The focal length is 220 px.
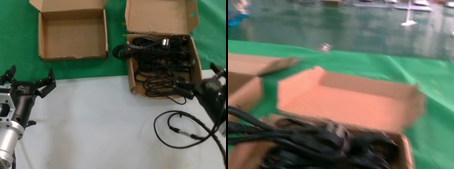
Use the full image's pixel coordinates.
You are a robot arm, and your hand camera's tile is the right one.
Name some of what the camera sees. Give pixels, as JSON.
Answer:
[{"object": "cords", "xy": [328, 159]}]

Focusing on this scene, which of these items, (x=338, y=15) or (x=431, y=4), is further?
(x=431, y=4)

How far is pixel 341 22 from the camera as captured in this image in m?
3.527

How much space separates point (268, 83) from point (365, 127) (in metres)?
0.312

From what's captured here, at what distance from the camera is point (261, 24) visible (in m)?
3.535

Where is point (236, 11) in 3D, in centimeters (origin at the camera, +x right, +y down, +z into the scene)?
(-170.9, -119.6, 373.9)

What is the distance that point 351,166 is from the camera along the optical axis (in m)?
0.291

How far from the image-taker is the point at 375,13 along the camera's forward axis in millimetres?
3941

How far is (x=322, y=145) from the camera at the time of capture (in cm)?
29.6

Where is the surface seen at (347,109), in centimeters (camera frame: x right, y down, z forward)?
(1.3, 4.9, 42.8)

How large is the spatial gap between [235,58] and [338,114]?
452mm

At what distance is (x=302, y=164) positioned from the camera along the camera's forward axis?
30.2cm

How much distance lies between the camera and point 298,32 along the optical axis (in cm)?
319.0

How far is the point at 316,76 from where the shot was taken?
0.545 m

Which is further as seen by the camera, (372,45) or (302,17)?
(302,17)

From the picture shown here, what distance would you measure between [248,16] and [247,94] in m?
3.976

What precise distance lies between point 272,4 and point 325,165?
4.983 meters
